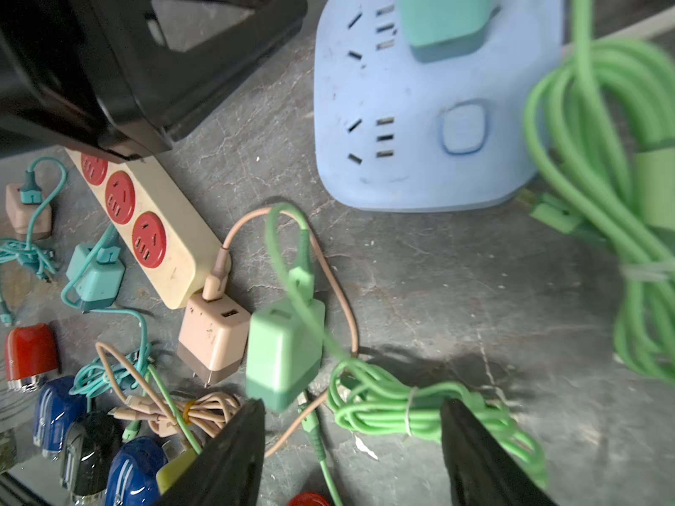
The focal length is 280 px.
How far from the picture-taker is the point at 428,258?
5.67 inches

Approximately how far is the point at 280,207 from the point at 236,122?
0.222 feet

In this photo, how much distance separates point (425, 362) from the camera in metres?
0.148

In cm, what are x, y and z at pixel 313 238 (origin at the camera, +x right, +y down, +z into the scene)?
(-1.4, -0.9, 17.3)

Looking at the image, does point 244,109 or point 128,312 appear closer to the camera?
point 244,109

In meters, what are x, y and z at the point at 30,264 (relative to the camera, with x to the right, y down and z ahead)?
(-0.345, 0.012, 0.338)

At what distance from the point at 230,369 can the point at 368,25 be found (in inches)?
8.05

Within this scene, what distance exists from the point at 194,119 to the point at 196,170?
10.5 cm

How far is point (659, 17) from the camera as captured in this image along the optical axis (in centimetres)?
8.7

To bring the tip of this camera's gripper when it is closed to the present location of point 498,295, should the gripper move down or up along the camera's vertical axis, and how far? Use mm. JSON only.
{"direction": "up", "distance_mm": 31}

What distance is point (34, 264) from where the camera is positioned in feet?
1.114

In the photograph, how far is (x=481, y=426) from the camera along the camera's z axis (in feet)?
0.249

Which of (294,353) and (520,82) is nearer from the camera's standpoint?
(520,82)

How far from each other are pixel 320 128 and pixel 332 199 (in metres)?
0.042

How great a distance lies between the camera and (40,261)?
13.00 inches

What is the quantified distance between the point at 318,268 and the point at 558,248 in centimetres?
12.3

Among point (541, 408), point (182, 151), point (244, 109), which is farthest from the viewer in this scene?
point (182, 151)

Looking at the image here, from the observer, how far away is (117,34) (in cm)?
8.7

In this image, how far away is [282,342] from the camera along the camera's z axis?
0.141 meters

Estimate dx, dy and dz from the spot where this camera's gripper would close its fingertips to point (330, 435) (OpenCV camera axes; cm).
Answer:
(-1.0, 5.7, 8.5)

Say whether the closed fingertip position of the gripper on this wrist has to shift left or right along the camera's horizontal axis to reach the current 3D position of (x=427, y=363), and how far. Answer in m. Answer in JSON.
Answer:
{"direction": "right", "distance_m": 0.042}

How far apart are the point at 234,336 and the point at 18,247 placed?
34.2 centimetres

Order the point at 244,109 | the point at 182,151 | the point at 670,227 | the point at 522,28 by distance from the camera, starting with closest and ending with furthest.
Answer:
the point at 670,227, the point at 522,28, the point at 244,109, the point at 182,151

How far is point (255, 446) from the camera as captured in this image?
3.47 inches

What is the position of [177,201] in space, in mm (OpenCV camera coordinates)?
(-119, -36, 220)

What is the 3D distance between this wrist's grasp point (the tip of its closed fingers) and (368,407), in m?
0.046
